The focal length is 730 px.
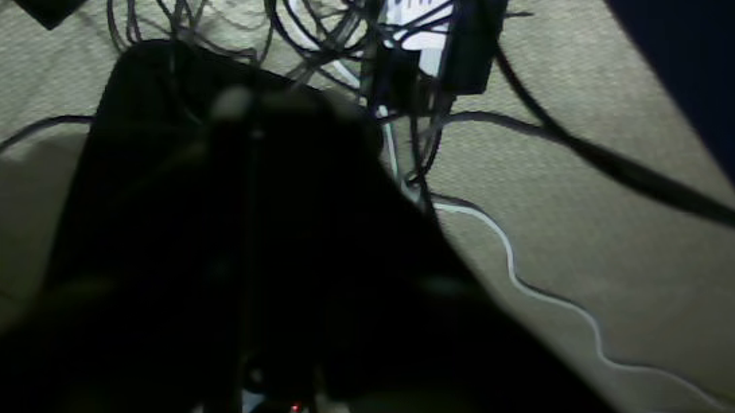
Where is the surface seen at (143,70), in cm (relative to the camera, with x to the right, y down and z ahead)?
(-21.5, -13.0, 67.8)

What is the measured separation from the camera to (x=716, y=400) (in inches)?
44.49

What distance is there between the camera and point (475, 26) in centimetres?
67.1

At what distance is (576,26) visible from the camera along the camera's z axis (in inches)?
29.81

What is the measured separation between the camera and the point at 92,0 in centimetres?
63.9

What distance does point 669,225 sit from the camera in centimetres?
93.1

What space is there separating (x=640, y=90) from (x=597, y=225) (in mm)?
183

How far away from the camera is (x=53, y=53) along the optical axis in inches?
25.73

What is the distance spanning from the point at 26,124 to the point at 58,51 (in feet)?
0.291

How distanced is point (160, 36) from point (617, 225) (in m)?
0.583

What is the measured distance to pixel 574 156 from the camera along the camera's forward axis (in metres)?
0.860

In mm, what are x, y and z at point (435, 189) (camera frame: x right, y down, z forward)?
(76, -21, 871)

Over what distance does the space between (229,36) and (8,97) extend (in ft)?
0.734

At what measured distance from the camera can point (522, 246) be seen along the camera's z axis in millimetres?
933

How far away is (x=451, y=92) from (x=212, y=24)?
0.779 feet

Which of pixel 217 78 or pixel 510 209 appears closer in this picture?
pixel 217 78

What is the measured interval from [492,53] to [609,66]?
0.166 metres

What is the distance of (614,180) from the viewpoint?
34.86 inches

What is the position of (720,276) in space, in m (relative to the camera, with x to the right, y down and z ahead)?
(0.443, 0.088, 0.988)
